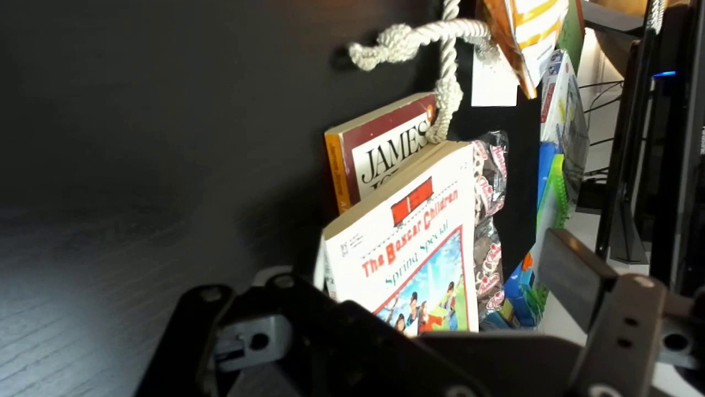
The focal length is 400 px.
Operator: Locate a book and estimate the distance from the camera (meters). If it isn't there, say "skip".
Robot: <418, 248>, 0.249 metres
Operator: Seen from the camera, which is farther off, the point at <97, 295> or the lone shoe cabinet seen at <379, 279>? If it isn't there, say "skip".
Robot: skip
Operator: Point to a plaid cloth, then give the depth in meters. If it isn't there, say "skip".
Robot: skip
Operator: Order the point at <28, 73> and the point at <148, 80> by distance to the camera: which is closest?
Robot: the point at <28, 73>
